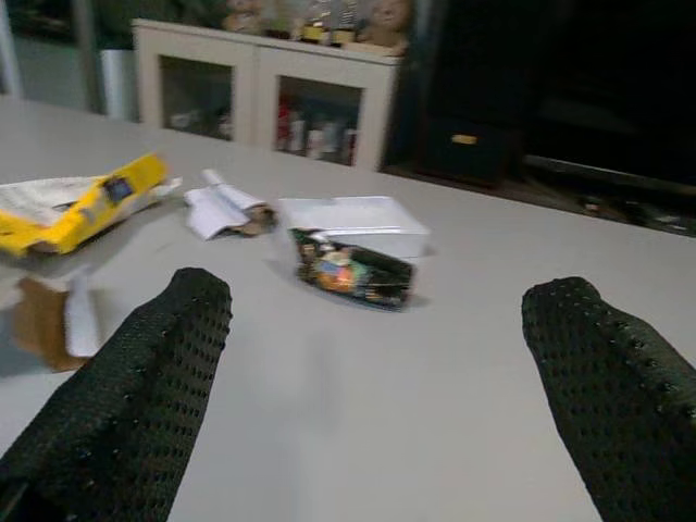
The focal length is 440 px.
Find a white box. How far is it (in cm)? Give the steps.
Location: (375, 223)
Endpoints: (279, 205), (428, 234)
Apparent size = √((428 − 279)² + (234 − 205)²) = 152 px
Real size ≈ 16.3 cm
Depth = focal length × real size / apparent size = 440 × 16.3 / 152 = 47.2 cm
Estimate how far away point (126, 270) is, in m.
0.374
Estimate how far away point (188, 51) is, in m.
1.147
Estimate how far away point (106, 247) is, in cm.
40.5
